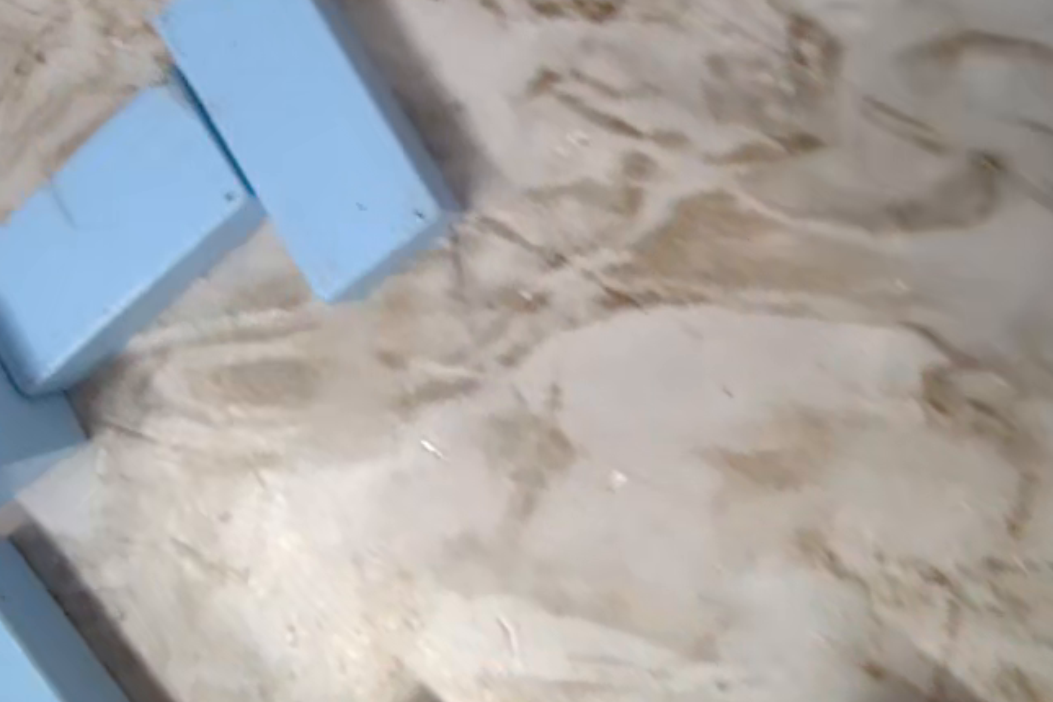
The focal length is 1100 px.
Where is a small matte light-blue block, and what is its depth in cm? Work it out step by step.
Pixel: (311, 121)
Endpoints: (232, 159), (375, 71)
Apparent size = √((375 − 232)² + (159 − 71)²) = 168 px
True size ≈ 3.1 cm
Distance from the camera = focal length × true size ÷ apparent size = 1100 × 3.1 ÷ 168 = 20.3 cm
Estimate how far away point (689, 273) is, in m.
0.200
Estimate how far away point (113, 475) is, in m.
0.227
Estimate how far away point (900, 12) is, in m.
0.190
